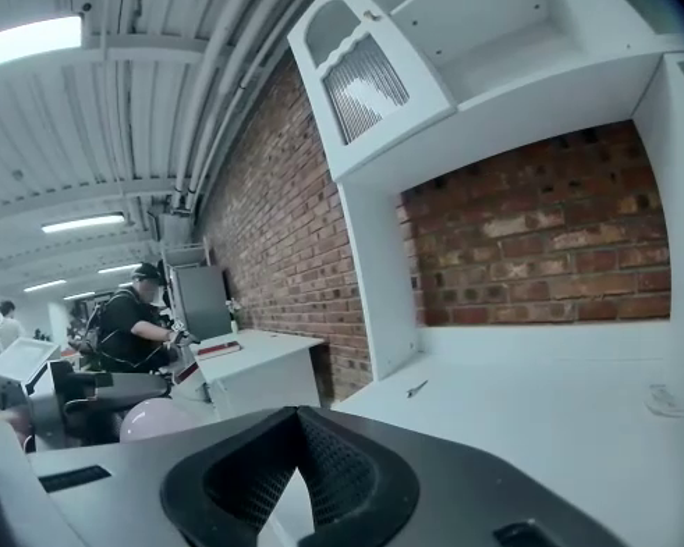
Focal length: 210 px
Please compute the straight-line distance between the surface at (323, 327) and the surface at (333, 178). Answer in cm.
79.1 cm
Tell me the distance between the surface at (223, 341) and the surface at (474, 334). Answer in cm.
153.2 cm
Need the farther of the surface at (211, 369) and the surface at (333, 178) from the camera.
the surface at (211, 369)
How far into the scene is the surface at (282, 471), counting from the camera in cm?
7.3 cm
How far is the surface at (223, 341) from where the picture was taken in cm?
135.7 cm
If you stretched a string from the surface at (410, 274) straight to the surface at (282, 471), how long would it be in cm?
72.6 cm
